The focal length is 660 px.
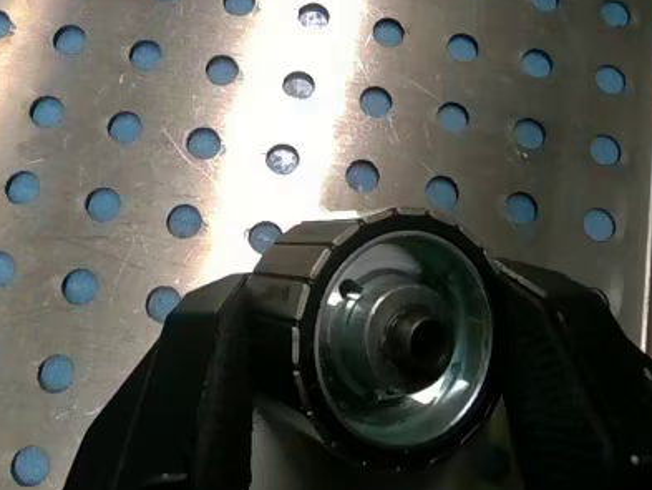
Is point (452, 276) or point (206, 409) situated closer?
point (206, 409)

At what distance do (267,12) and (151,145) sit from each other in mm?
36

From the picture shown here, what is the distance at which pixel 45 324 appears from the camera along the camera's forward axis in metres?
0.116

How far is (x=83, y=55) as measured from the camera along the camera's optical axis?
125mm

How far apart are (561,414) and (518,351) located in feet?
0.046

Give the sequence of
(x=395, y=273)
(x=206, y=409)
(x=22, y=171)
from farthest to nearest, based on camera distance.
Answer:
(x=22, y=171) > (x=395, y=273) > (x=206, y=409)

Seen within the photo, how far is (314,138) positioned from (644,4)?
74 mm

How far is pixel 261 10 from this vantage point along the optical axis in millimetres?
128

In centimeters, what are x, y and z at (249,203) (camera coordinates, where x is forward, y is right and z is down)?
(12.2, -1.4, -0.8)

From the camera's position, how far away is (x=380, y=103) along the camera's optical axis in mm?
125

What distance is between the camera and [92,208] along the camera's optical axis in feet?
0.394

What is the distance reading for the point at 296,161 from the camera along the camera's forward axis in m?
0.123

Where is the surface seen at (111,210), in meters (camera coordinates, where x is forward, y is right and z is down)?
(0.120, -0.040, -0.006)

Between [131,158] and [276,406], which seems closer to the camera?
[276,406]

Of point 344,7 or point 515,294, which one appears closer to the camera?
point 515,294

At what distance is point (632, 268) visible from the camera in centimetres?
12.2

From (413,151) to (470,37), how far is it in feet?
0.088

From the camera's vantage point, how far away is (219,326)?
0.081 m

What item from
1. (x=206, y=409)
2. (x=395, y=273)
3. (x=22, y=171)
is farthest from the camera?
(x=22, y=171)

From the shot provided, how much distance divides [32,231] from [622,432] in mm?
101

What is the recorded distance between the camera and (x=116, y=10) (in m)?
0.127

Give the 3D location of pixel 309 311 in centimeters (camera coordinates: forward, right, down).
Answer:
(8.7, -0.2, 0.9)
